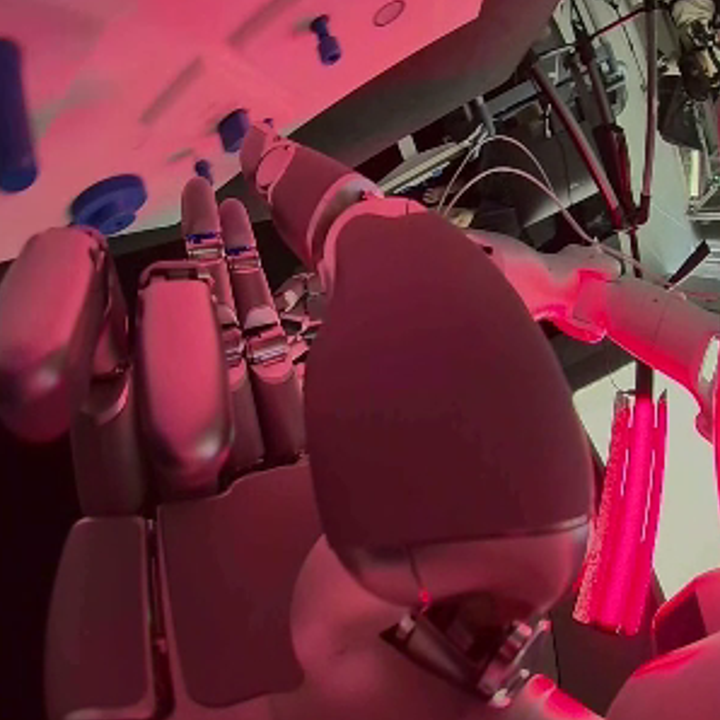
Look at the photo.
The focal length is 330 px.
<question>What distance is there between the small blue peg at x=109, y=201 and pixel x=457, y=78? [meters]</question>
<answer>Somewhere around 0.456 metres.</answer>
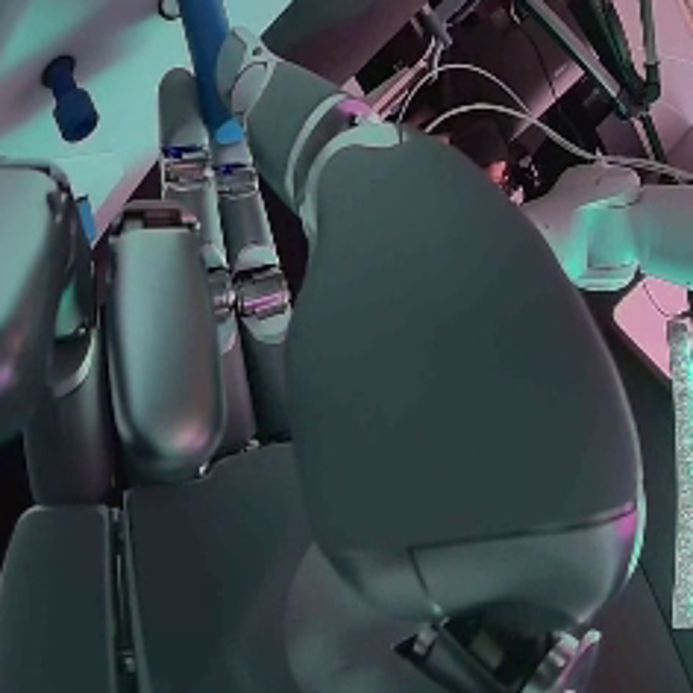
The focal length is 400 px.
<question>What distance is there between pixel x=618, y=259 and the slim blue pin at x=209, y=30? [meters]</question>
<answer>Somewhere around 0.435 metres.</answer>
